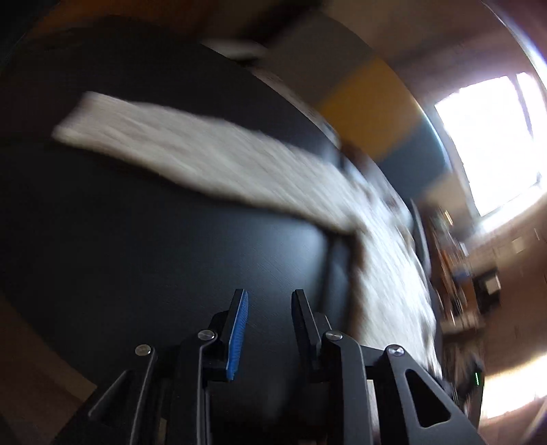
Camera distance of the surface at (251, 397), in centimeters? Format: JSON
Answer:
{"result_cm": 14.8}
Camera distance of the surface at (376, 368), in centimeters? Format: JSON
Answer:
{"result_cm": 6.5}
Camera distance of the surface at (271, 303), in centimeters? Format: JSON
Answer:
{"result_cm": 19.9}
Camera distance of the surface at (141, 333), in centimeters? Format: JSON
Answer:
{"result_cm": 12.0}
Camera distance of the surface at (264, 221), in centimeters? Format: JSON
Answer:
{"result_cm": 23.2}
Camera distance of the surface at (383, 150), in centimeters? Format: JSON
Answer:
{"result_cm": 87.4}
